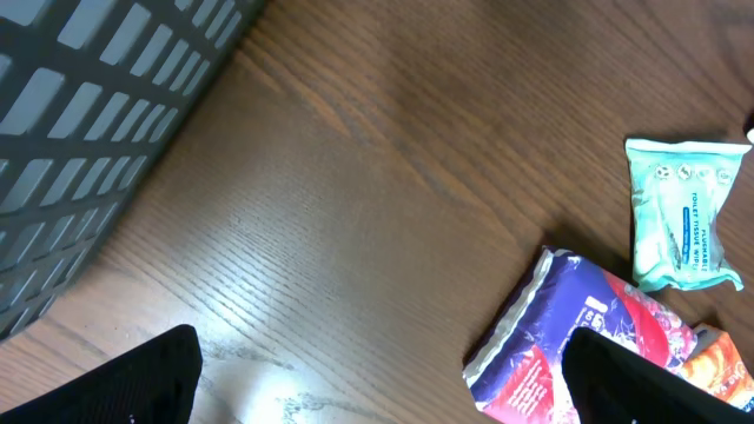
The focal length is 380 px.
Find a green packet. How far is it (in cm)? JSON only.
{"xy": [685, 171], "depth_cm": 29.2}
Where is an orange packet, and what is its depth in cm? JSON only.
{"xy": [713, 370], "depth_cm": 30.7}
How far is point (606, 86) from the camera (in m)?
0.310
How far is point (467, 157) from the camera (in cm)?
30.8
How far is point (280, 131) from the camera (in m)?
0.295
